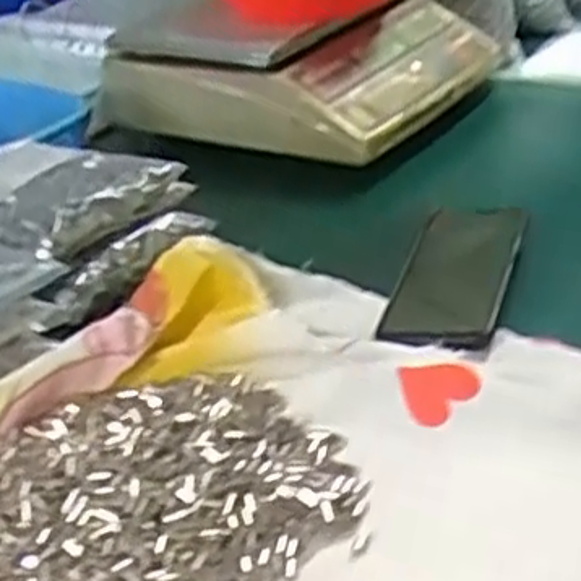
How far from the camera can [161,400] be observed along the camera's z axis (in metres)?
0.598

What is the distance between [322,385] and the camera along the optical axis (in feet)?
1.980

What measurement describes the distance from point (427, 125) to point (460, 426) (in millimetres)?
401

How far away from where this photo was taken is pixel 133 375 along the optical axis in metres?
0.646

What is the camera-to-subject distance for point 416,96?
91.2 centimetres

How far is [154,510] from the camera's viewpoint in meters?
0.503

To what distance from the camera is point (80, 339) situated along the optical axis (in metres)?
0.621

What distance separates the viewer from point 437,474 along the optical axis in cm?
51.2

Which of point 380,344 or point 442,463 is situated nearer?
point 442,463

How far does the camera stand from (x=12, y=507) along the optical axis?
0.512m

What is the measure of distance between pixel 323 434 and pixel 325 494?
0.056 m

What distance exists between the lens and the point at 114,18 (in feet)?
3.902

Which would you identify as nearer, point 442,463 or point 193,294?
point 442,463

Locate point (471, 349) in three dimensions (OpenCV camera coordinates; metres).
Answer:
(0.110, 0.036, 0.597)

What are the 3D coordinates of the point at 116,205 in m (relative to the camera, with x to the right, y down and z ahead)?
(-0.117, -0.057, 0.678)

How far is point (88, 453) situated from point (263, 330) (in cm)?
14.5

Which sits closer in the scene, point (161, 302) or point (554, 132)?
point (161, 302)

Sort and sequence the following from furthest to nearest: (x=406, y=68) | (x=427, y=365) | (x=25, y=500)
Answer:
(x=406, y=68)
(x=427, y=365)
(x=25, y=500)

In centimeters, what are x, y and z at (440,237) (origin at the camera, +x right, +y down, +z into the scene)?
(10.5, -3.7, 69.1)

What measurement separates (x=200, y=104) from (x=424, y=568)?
544mm

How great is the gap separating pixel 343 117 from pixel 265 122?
0.220ft

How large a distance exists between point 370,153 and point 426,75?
14.1 cm

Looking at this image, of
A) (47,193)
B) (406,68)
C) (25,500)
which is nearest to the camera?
(25,500)
